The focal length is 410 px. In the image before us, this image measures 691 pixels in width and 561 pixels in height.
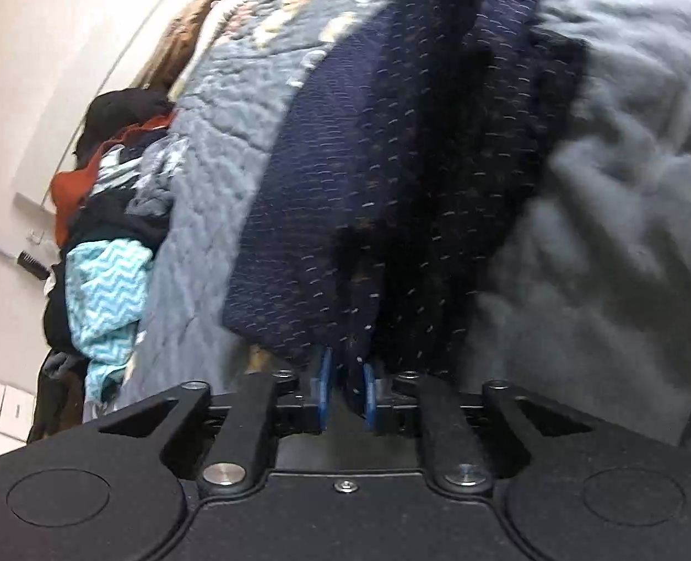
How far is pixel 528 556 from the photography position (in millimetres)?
44

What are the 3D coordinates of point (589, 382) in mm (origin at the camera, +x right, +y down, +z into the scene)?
(90, 39, 131)

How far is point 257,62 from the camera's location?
679 millimetres

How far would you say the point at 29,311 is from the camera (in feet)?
5.20

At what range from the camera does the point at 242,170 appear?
46.8 cm

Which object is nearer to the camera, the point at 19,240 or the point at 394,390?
the point at 394,390

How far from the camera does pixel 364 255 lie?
138mm

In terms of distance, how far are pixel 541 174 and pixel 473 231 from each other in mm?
50

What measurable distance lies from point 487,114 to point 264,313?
159mm

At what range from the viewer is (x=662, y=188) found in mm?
126

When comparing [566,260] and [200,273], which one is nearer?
[566,260]

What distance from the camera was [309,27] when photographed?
1.799ft

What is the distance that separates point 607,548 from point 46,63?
1.95 m

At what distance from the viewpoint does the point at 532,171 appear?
0.570 ft

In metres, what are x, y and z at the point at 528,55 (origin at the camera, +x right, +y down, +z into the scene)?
(0.093, -0.113, 0.172)

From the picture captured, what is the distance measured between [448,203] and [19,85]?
74.46 inches

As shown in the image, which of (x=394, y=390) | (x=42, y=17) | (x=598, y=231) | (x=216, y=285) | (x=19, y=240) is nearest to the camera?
(x=394, y=390)

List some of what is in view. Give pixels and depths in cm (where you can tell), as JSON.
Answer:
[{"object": "grey quilted bed cover", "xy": [638, 167], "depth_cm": 13.6}, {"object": "navy dotted garment", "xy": [363, 140]}]
